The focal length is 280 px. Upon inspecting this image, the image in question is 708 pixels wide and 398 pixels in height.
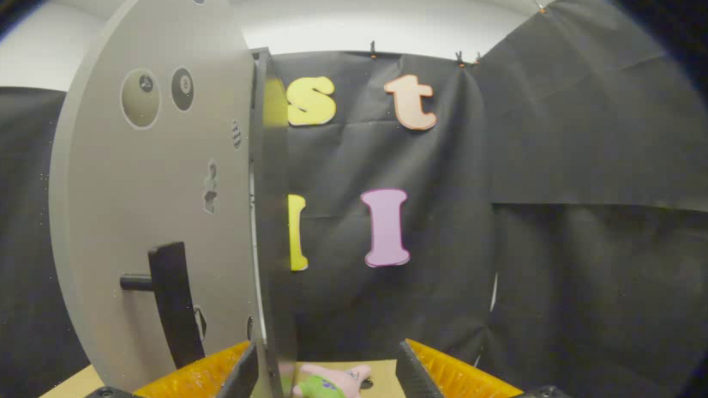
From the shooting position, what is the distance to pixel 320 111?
40.05 inches

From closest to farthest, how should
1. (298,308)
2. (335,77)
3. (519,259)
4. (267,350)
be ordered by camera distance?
1. (267,350)
2. (519,259)
3. (298,308)
4. (335,77)

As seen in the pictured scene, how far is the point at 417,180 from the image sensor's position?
1.001 m

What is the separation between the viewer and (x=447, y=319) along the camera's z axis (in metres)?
0.961

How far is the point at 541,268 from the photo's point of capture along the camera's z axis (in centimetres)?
71.5

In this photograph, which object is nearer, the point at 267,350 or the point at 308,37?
the point at 267,350

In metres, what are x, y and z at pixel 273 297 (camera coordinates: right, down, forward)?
(-0.141, 0.196, 0.451)

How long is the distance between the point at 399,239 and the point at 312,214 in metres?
0.323

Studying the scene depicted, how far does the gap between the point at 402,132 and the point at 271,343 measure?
0.896m

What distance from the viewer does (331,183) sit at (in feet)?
3.249

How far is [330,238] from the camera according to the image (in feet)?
3.175

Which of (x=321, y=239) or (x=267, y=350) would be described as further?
(x=321, y=239)

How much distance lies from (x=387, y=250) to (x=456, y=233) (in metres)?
0.270

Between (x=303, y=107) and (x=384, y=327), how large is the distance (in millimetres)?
1004

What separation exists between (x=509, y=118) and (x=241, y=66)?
87.6 cm

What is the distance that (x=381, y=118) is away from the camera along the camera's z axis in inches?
40.29

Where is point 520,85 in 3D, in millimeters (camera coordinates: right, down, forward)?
(579, -481, 771)

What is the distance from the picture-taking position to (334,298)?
94.6 cm

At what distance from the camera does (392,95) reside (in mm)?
1037

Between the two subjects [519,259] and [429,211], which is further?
[429,211]

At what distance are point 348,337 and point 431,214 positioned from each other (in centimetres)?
61.4

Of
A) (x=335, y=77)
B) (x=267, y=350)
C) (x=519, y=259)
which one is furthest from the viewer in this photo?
(x=335, y=77)

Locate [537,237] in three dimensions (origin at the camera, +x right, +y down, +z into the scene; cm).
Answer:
(58.5, 10.7, 75.1)
